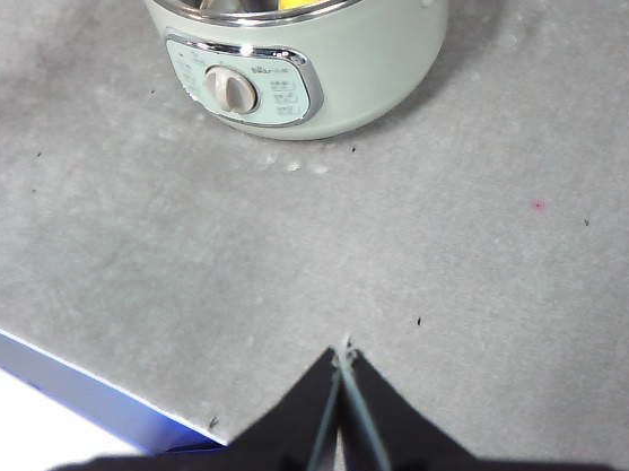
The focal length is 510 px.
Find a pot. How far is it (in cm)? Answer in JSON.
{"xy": [305, 59], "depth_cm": 34.8}
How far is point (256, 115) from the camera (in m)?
0.392
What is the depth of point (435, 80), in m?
0.461
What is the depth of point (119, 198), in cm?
44.7
